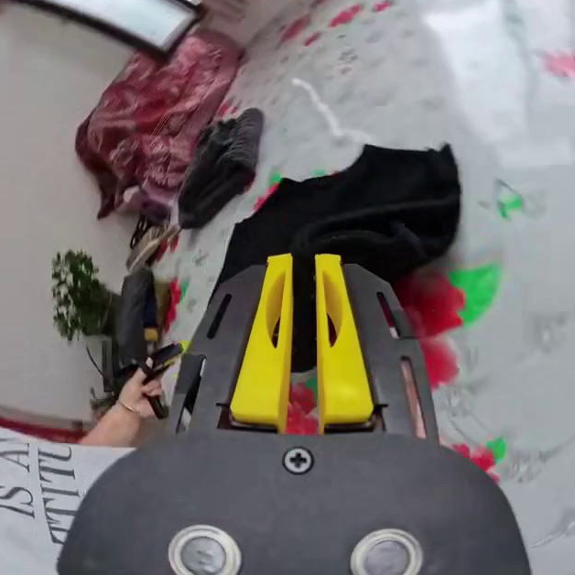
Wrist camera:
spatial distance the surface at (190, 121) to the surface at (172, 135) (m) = 0.15
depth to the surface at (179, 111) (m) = 1.27
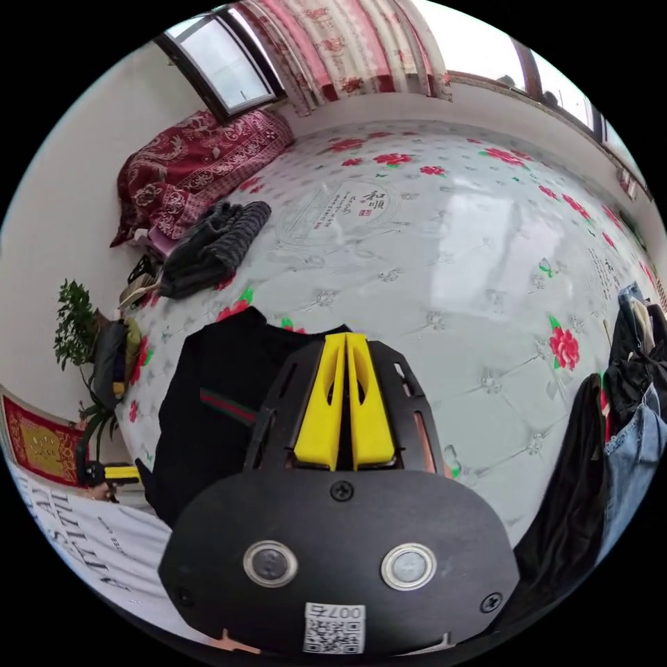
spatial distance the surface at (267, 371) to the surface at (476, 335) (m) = 0.38
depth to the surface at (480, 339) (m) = 0.26
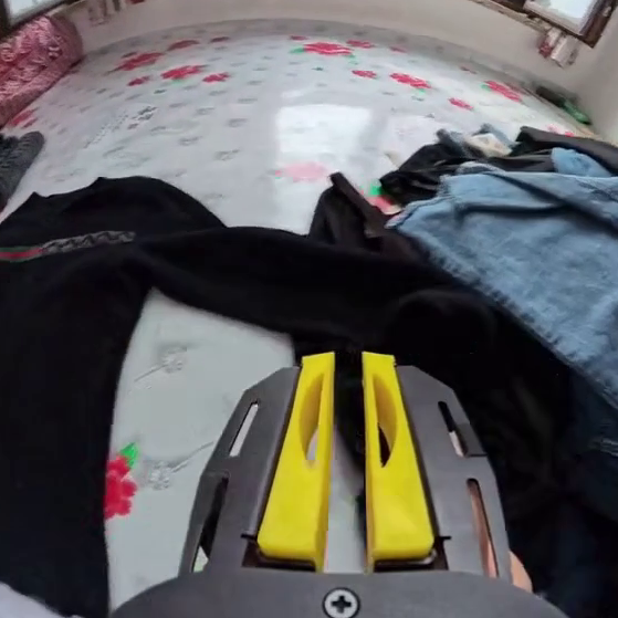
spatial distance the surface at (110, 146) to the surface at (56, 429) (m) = 0.78
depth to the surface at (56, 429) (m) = 0.35
